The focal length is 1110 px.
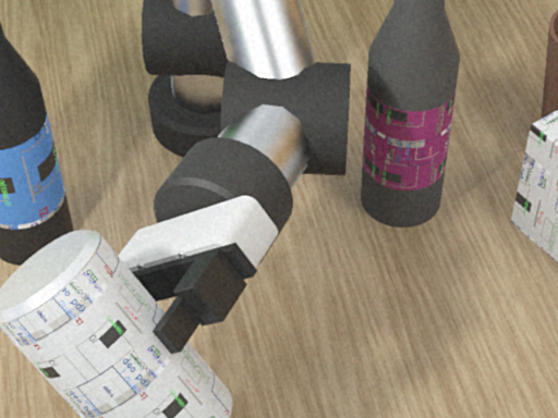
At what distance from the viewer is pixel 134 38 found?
95.9 cm

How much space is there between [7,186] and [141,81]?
0.22m

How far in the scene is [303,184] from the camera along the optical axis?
0.84 m

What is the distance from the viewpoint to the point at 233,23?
68.9 centimetres

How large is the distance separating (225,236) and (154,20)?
0.26m

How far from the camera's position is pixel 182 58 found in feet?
2.60

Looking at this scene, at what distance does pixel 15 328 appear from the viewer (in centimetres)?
52.5

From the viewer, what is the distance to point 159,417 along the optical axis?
546 mm

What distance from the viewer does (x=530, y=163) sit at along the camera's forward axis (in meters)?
0.76

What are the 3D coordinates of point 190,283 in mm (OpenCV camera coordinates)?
(-44, 37, 552)

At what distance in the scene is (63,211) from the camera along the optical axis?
30.75 inches

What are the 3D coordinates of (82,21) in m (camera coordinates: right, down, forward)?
(-0.173, -0.165, 0.977)

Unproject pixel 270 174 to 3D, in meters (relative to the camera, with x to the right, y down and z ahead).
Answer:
(-0.005, -0.020, 0.631)

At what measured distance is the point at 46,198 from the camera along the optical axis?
75.3cm
